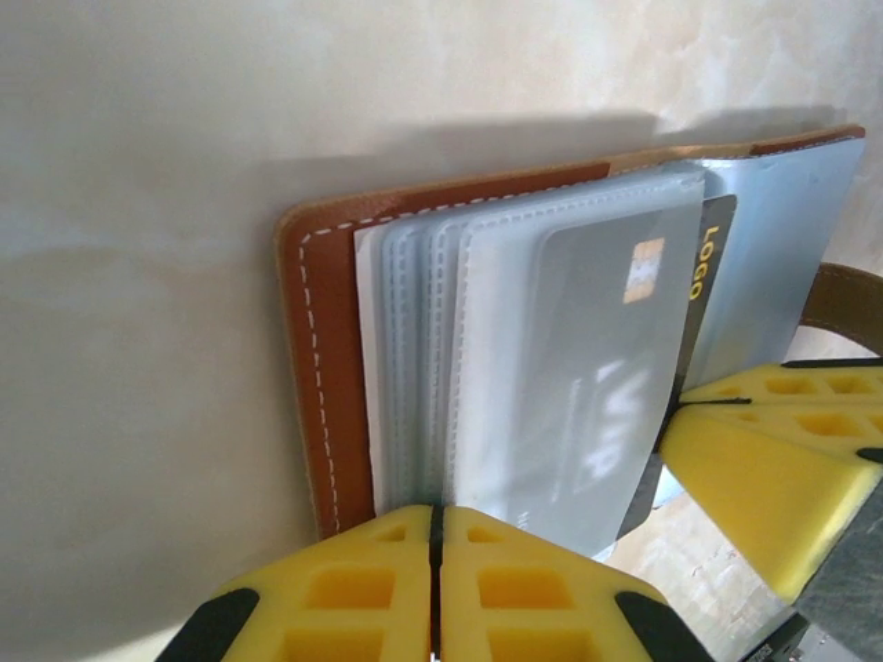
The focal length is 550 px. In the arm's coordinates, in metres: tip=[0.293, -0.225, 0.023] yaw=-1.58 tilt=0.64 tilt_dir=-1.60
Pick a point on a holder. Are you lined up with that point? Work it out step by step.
Holder: pixel (324, 373)
Spot straight below the gripper: (402, 497)
Error right in the picture ≈ -0.016 m
Error up in the picture ≈ 0.036 m
Picture right, in the arm's axes = (cos(yaw), sin(yaw)) = (cos(-1.58), sin(-1.58)) = (-0.009, -1.000)
Picture up, in the arm's axes = (-sin(yaw), cos(yaw)) = (1.000, -0.009)
Move = error right × picture right + error up × picture up = -0.016 × (-0.009, -1.000) + 0.036 × (1.000, -0.009) = (0.036, 0.016) m
Target = tip + move = (0.293, -0.225) + (0.036, 0.016) = (0.329, -0.209) m
Length of the move = √(0.036² + 0.016²) = 0.039 m
Lined up (within 0.02 m)? 0.039 ≥ 0.02, so no
